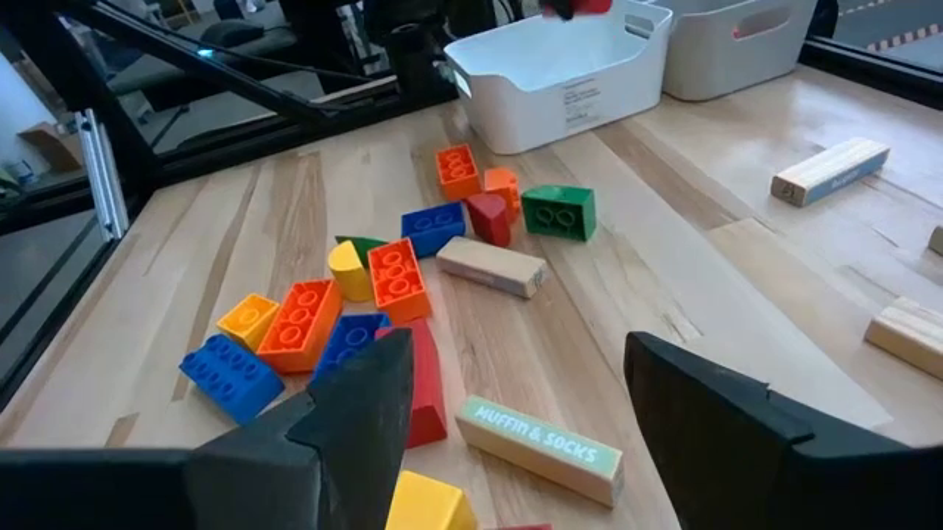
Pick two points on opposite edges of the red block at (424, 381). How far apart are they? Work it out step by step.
Actual size ~ 6.6 cm
Opposite edges: (422, 318), (426, 443)
Size in pixels = sqrt((426 - 422)**2 + (443 - 318)**2) = 125 px
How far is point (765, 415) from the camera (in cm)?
6.6
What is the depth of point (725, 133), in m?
0.404
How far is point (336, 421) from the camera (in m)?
0.064
